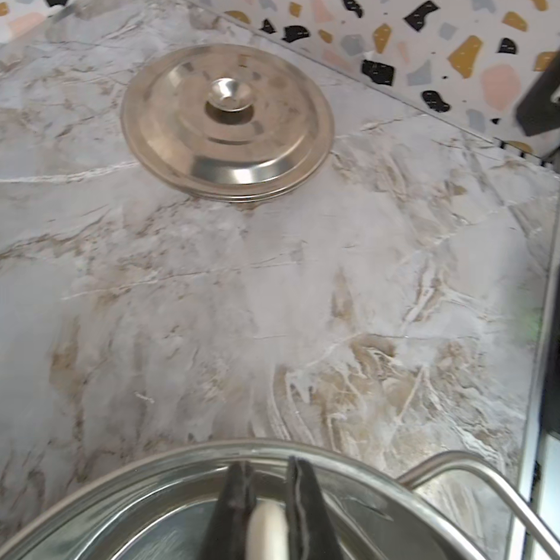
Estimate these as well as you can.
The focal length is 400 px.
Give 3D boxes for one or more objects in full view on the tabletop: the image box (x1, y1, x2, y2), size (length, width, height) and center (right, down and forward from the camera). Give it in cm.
- metal pot lid: [121, 44, 334, 201], [24.4, 23.3, 2.8], [-6.2, -19.6, 47.6] cm

